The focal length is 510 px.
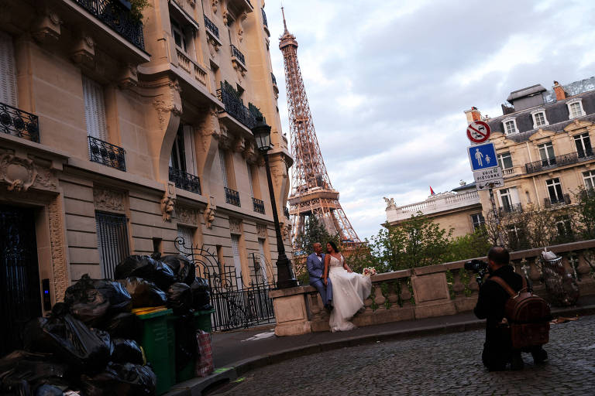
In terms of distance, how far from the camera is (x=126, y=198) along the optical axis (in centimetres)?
1225

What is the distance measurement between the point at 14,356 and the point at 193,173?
12.2 metres

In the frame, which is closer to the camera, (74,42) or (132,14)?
(74,42)

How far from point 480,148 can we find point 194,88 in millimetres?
9114

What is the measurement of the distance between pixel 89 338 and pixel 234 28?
20.7m

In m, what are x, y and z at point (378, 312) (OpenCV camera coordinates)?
(1.59, 2.26, 9.95)

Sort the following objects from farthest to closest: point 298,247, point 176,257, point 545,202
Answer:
point 298,247 > point 545,202 > point 176,257

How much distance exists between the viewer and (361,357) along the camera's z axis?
23.0 feet

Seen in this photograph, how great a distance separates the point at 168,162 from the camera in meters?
14.2

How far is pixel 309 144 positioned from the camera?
248ft

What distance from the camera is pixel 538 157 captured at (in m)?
43.3

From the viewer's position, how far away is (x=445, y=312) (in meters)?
9.57

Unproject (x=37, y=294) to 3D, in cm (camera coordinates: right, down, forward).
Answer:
(-485, 180, 944)

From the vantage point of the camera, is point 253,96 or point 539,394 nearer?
point 539,394

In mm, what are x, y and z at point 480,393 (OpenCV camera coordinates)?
(1478, 1578, 4082)

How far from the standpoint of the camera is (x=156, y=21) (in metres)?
14.1

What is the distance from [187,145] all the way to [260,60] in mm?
9373

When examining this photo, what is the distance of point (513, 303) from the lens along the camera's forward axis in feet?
15.0

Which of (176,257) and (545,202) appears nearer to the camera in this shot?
(176,257)

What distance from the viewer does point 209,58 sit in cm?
1792

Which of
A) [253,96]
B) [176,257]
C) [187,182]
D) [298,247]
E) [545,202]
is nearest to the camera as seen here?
[176,257]

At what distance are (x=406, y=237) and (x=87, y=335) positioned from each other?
1287cm

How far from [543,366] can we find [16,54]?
1041cm
